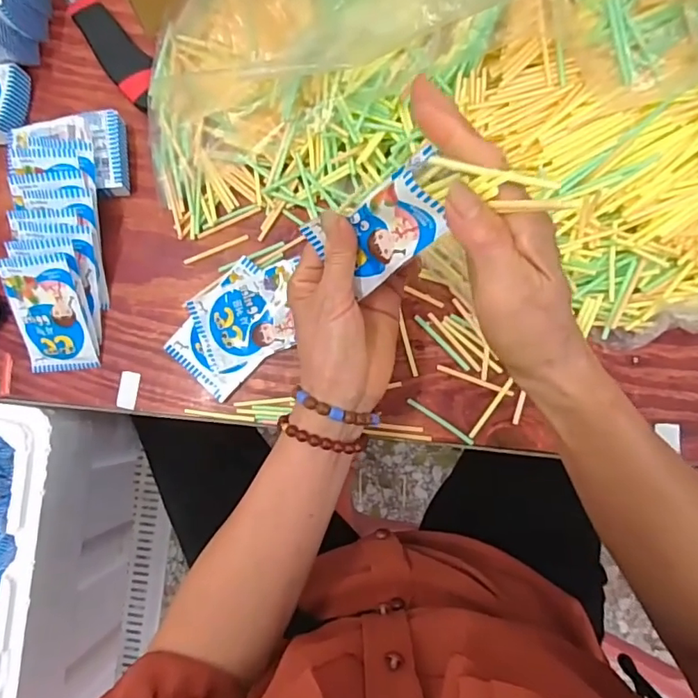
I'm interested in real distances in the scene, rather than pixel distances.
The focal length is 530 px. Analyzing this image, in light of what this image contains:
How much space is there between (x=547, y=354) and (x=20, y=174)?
444mm

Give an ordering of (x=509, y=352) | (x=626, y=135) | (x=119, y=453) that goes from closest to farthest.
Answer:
(x=509, y=352), (x=626, y=135), (x=119, y=453)

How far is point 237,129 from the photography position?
1.481ft

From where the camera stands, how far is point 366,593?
419mm

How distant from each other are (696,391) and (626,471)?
184 millimetres

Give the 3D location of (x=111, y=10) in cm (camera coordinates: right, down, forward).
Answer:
(-22.4, -31.7, 48.6)

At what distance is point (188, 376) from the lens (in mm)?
454

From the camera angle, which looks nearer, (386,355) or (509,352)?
(509,352)

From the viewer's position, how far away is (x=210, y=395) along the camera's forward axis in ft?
1.488

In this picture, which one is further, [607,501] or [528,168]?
[528,168]

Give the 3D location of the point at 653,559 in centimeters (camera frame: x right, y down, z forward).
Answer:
(17.0, 12.0, 32.1)

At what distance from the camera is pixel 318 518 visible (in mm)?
348

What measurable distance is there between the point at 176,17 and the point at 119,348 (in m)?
0.288

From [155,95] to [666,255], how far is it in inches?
17.03

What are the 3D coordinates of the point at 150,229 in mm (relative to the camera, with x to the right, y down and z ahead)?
(-184, -110, 475)

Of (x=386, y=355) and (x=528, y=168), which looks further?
(x=528, y=168)

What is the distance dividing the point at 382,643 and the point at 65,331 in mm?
350

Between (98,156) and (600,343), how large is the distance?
0.444 metres

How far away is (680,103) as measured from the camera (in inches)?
16.29

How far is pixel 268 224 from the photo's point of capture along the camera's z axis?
18.23 inches

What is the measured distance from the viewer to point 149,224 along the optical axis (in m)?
0.476

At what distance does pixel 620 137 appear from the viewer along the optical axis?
0.415 m

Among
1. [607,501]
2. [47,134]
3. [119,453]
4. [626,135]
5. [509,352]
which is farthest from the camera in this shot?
[119,453]
